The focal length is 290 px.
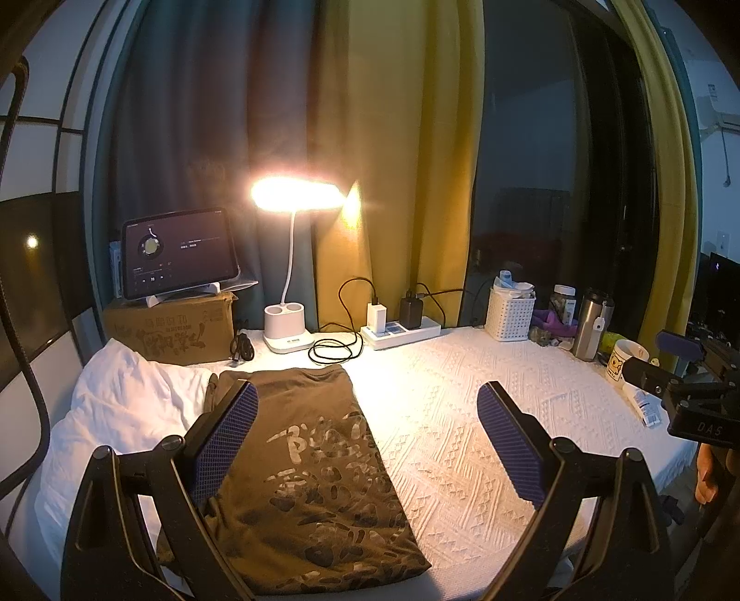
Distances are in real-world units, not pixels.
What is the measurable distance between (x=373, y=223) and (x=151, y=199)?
523 millimetres

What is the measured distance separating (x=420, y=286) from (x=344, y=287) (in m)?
0.18

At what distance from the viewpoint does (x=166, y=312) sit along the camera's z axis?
0.42 metres

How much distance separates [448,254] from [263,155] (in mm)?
458

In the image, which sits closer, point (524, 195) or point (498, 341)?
point (498, 341)

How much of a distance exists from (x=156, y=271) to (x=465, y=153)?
0.66 metres

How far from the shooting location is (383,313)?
0.62m

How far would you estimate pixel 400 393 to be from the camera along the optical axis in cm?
47.4

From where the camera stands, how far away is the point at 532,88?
654 millimetres

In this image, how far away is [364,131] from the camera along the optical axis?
1.544 ft

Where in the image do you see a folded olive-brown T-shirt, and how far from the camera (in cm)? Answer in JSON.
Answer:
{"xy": [315, 472], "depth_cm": 28.8}

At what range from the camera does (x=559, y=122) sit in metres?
0.71

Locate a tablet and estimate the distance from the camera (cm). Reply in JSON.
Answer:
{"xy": [178, 252], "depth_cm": 46.0}

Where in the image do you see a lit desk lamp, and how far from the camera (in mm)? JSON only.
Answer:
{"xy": [289, 333], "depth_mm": 613}

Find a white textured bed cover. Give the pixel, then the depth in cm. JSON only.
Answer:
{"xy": [463, 416], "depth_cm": 41.3}

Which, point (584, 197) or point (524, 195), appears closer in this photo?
point (524, 195)

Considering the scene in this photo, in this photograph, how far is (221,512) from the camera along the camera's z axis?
0.20 meters

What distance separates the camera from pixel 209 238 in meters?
0.50

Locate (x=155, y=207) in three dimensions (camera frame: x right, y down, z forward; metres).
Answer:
(-0.491, -0.227, 0.486)

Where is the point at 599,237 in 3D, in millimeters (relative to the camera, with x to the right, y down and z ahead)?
(916, -272, 823)

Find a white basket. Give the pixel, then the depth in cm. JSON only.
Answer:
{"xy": [509, 317], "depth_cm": 63.2}

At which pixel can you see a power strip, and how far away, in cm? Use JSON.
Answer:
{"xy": [400, 331], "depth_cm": 64.8}

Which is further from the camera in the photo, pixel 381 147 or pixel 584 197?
pixel 584 197
